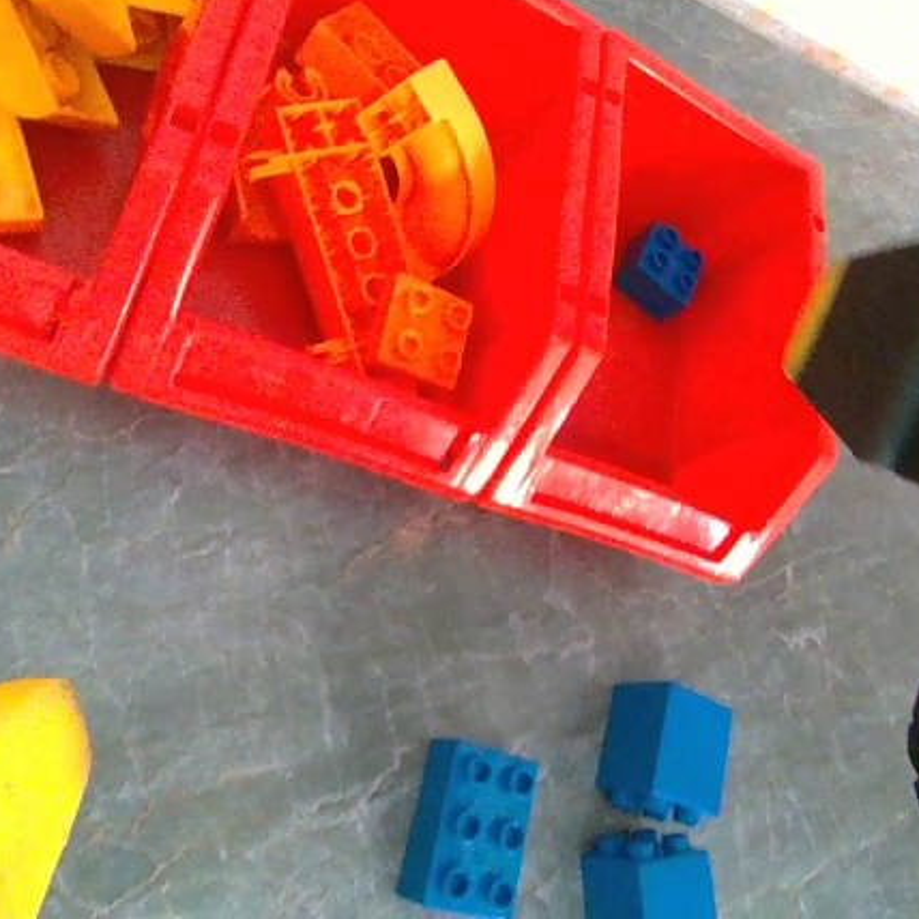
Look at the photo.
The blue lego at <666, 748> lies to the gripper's right.
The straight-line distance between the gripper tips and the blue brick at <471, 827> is 19 centimetres.
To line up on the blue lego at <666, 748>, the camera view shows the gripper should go down.
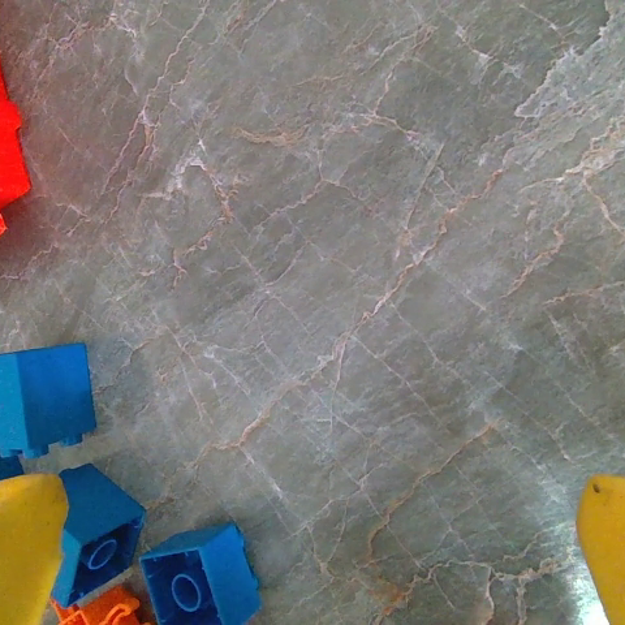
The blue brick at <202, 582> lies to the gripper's left.
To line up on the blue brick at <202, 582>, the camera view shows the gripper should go down.
